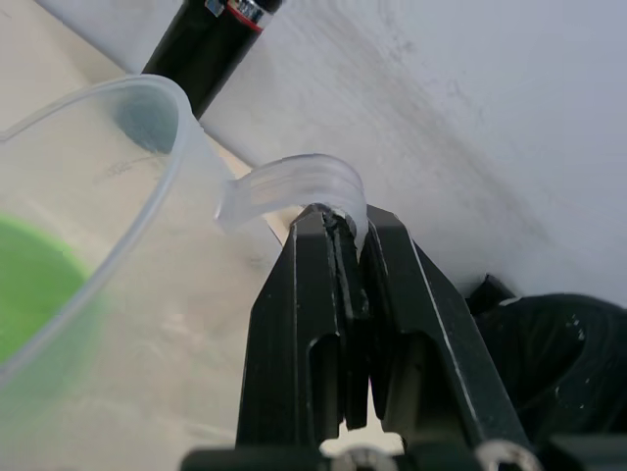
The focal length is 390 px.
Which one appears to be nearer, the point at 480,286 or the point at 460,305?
the point at 460,305

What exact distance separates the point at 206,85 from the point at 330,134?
0.792ft

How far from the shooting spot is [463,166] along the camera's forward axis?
672mm

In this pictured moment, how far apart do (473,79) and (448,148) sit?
11.2cm

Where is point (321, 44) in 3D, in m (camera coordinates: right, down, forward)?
(0.014, -0.277, 0.574)

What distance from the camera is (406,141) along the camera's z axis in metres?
0.65

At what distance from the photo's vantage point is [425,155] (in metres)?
0.66

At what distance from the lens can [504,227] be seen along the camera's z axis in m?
0.73

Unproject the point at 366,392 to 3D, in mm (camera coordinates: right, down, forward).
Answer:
(10, 28, 68)

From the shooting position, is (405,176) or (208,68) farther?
(405,176)

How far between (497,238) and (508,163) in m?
0.15

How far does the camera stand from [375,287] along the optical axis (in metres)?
0.07

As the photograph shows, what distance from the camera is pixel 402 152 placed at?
658 millimetres

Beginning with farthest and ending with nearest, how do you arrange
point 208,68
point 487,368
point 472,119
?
point 472,119
point 208,68
point 487,368

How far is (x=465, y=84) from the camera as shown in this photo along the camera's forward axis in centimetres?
60.2

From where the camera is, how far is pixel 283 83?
598mm

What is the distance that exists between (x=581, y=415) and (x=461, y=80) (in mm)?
508
